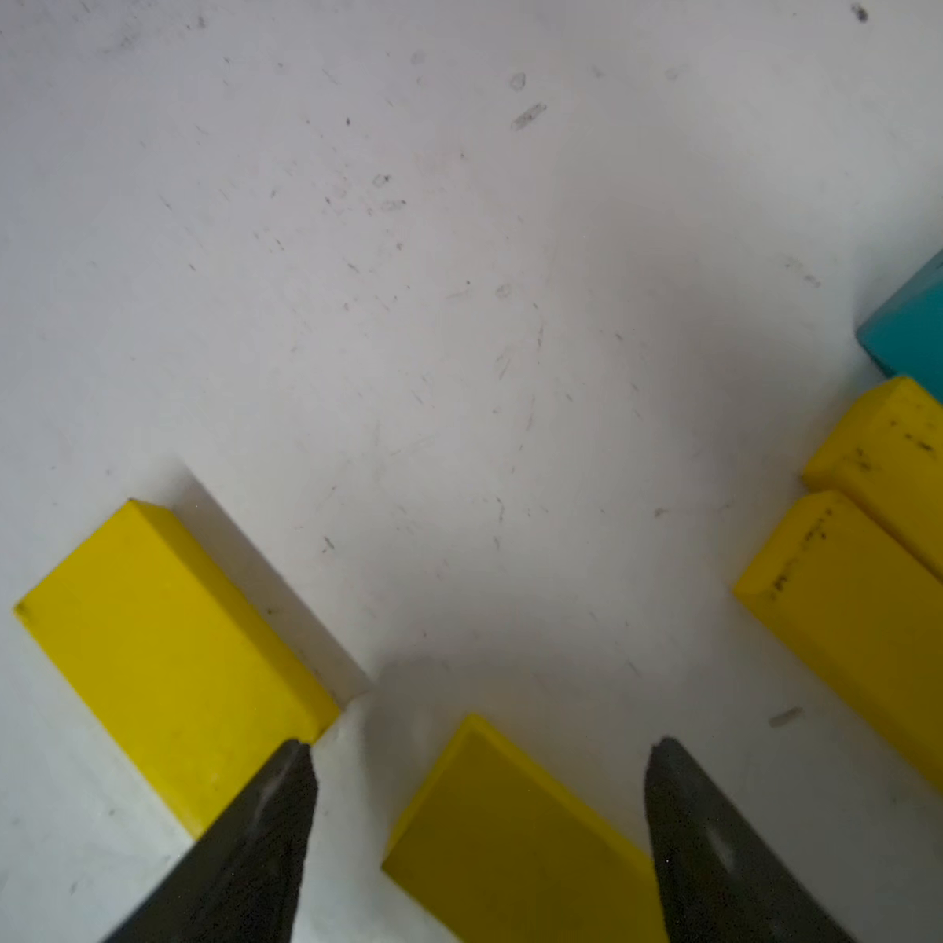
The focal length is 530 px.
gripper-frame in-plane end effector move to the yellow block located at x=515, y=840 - right 1 centimetre / down 2 centimetres
